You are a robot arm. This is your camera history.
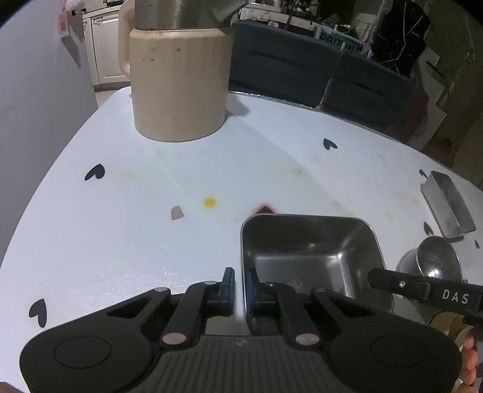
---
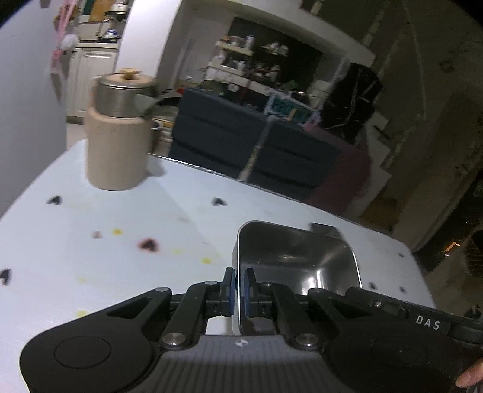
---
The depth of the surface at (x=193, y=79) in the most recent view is 1.941 m.
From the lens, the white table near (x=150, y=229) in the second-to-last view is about 0.211 m away.
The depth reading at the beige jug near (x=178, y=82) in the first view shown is 0.212 m.
